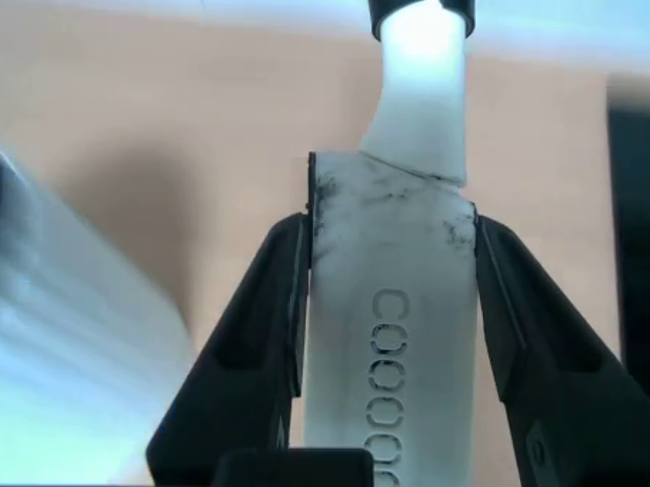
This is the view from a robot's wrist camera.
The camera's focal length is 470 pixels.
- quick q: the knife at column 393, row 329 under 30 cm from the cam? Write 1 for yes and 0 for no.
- 1
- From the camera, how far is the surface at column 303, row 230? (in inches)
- Approx. 4.9 in.
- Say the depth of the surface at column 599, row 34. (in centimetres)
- Approx. 53.0 cm.
